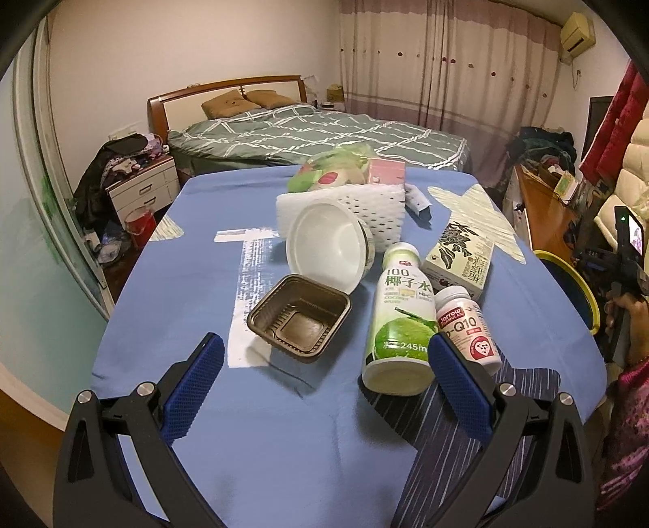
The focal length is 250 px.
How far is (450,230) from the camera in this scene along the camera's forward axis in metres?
0.285

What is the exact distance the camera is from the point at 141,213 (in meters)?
1.370

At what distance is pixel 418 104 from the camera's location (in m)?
2.412

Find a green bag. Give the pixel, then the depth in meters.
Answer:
(333, 171), 0.316 meters

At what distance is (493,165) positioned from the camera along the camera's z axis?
2218 millimetres

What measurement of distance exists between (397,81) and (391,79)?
3.34 inches

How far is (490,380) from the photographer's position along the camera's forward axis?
68 millimetres

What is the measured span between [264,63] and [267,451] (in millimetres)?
3081

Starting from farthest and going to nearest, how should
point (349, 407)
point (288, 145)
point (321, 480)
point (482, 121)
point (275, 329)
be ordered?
point (482, 121), point (288, 145), point (275, 329), point (349, 407), point (321, 480)

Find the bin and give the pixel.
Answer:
(584,284)

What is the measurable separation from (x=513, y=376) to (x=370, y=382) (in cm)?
15.0

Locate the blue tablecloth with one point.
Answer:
[264, 427]

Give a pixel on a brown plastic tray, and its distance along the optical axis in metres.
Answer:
(300, 317), 0.215 metres

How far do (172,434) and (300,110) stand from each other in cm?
262.1

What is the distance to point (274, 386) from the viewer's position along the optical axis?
0.586 feet

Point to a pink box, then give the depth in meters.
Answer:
(385, 171), 0.301 meters

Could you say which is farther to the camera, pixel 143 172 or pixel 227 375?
pixel 143 172

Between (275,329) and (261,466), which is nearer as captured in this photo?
(261,466)

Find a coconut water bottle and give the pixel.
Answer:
(400,325)

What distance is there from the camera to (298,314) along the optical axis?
216mm

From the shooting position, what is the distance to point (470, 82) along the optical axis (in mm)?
1851

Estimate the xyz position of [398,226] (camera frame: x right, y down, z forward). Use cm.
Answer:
(8.3, -4.5, 26.3)

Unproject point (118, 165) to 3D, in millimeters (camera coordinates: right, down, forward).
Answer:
(-1419, -713, 1191)
